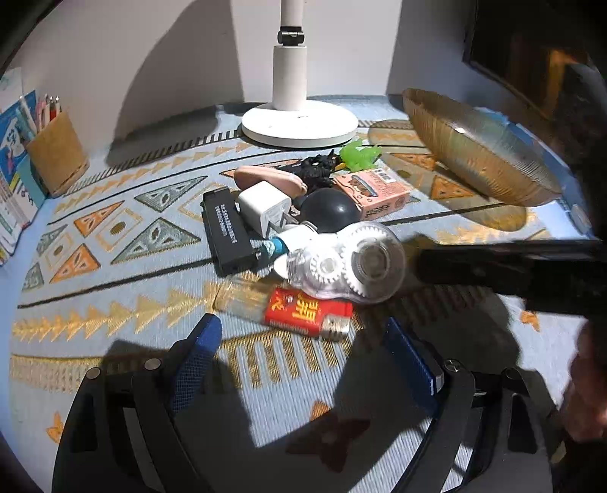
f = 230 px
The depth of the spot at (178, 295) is 13.6 centimeters.
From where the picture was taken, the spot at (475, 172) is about 17.7 centimeters away.
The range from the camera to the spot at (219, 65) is 25.6 centimeters.
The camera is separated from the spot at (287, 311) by 12.3 centimeters.
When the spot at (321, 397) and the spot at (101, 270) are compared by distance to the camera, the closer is the spot at (321, 397).
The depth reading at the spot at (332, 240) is 12.2 centimeters.
